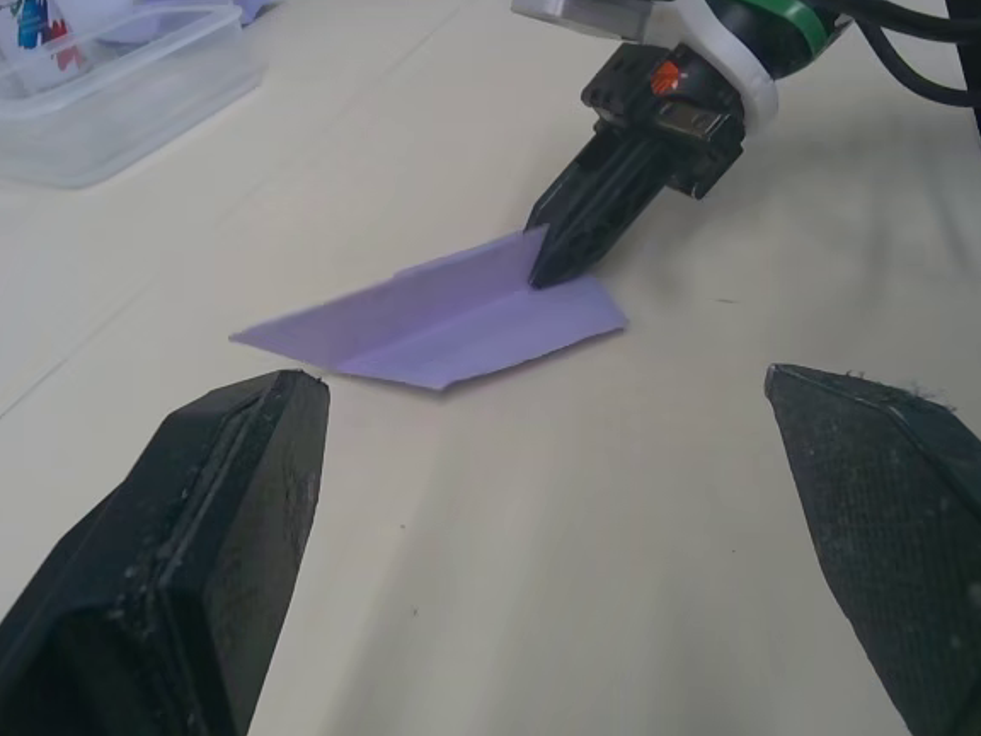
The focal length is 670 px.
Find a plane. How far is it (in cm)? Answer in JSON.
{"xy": [438, 324], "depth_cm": 27.3}
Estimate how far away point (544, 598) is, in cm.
18.6
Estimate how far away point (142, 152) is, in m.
0.47
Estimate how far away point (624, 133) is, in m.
0.27
